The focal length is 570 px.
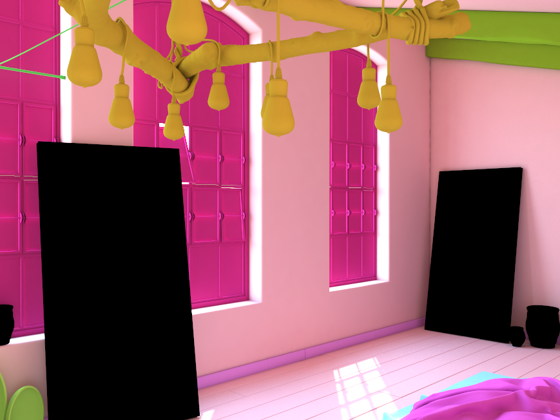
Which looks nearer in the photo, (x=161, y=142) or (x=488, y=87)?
(x=161, y=142)

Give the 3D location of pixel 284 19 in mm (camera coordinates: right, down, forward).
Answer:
(48, -2048, 6123)

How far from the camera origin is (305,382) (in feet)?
18.2

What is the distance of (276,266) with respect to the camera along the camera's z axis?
606 centimetres

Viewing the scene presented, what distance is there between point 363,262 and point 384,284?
40 cm

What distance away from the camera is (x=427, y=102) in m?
8.23

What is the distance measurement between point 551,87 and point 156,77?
19.7 ft

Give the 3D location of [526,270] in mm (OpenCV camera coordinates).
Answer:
(3153, 780, 7345)

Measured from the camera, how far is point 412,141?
795cm

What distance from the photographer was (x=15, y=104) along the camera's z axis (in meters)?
4.35

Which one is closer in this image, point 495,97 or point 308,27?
point 308,27

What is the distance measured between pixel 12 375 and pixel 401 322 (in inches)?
202

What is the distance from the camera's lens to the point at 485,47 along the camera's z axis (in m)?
7.56

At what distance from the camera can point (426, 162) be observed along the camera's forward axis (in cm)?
823

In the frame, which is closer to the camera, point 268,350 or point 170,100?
point 170,100

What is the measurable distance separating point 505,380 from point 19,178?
13.1 feet

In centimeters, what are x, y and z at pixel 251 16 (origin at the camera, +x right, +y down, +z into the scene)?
(-29, -196, 578)

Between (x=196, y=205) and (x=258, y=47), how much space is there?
3.14 m

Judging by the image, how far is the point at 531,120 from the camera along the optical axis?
23.9 ft

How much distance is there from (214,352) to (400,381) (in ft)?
5.98

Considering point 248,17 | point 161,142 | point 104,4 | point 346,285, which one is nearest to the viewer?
point 104,4

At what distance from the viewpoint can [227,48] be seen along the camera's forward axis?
2699 mm

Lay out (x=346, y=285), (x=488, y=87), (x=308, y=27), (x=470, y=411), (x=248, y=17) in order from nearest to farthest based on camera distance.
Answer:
(x=470, y=411) < (x=248, y=17) < (x=308, y=27) < (x=346, y=285) < (x=488, y=87)
